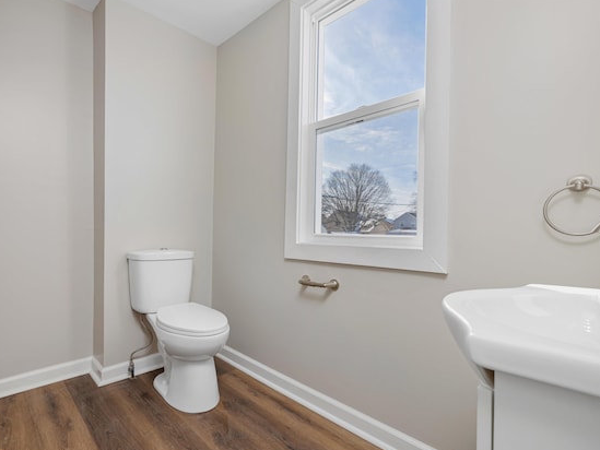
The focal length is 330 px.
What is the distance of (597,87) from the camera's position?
1008 mm

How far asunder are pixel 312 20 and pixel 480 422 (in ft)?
6.50

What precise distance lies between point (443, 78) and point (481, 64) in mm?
130

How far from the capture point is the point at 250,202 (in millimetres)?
2138

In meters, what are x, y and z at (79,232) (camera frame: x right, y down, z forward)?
(-1.37, 0.04, 1.99)

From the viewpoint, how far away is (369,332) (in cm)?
151

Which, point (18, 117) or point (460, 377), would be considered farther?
point (18, 117)

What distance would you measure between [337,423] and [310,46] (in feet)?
6.48

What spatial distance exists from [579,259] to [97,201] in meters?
2.30

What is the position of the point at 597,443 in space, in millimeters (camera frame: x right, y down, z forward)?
(316, 234, 367)

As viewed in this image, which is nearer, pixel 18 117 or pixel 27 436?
pixel 27 436

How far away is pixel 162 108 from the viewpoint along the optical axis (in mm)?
2160

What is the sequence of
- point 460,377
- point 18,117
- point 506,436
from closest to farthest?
point 506,436 → point 460,377 → point 18,117

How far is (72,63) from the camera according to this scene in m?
1.96

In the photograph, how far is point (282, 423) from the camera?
1.59 m

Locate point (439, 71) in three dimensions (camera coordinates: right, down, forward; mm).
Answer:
(538, -594, 1314)

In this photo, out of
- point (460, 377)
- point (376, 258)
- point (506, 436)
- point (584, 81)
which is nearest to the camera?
point (506, 436)

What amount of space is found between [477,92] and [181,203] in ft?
6.00

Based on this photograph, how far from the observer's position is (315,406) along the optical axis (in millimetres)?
1711

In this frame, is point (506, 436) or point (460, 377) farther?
point (460, 377)

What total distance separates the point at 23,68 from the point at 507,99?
2.38 m

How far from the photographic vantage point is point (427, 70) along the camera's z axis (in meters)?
1.35

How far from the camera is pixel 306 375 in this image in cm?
178
